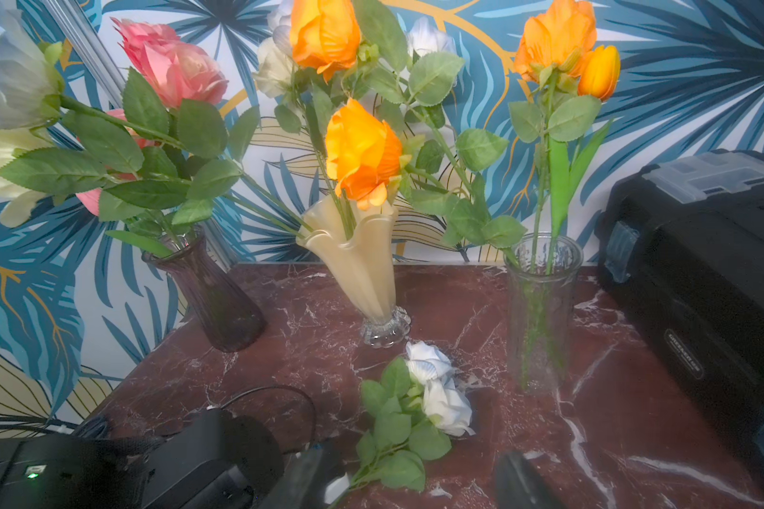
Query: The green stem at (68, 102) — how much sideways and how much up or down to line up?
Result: Left by 25.4 centimeters, up by 9.2 centimeters
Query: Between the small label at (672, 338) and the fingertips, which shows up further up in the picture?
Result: The small label at (672, 338)
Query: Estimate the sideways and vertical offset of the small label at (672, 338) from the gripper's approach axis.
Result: Right by 32.2 centimeters, down by 14.7 centimeters
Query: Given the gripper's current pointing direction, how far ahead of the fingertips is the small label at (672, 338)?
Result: Approximately 26.4 centimeters
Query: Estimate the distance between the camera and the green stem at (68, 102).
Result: Approximately 23.8 centimeters
